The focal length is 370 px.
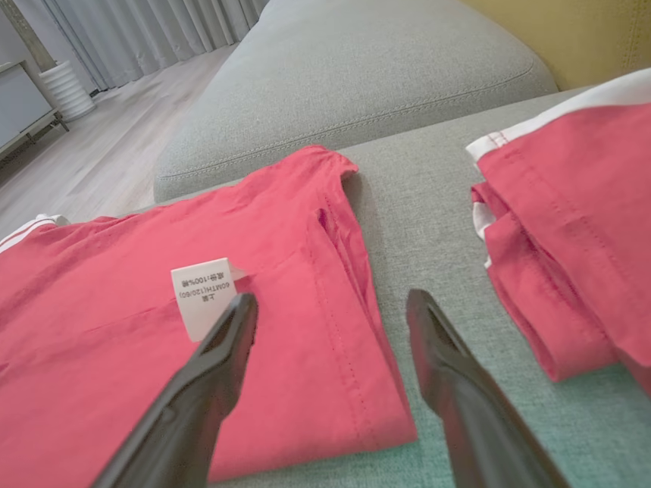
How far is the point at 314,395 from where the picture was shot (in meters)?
0.134

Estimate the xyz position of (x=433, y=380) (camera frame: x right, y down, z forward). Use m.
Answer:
(0.023, 0.030, 0.079)

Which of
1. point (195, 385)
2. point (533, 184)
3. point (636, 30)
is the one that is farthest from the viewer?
point (636, 30)

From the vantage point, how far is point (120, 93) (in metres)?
3.107

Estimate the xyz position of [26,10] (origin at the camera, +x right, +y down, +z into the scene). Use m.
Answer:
(-2.284, -1.781, 2.878)

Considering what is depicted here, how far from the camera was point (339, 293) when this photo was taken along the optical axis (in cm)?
15.8

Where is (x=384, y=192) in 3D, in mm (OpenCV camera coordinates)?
(37, -31, 235)

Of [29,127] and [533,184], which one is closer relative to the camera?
[533,184]

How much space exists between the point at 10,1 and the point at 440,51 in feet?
11.237

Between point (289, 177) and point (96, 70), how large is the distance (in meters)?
4.037

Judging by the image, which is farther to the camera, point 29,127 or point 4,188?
point 29,127

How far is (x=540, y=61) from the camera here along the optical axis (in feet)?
1.548

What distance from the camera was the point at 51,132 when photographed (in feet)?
9.172

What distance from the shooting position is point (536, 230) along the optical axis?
13.7cm

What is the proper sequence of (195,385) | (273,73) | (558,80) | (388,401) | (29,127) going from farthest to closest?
(29,127), (273,73), (558,80), (388,401), (195,385)

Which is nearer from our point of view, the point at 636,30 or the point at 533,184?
the point at 533,184

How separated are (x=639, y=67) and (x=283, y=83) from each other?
421mm

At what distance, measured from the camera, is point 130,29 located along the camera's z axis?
3253 mm

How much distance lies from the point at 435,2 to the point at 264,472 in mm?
826

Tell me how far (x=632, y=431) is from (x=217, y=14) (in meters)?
3.772

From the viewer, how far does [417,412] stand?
124mm

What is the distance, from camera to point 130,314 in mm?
198

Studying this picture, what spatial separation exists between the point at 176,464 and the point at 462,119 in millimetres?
330
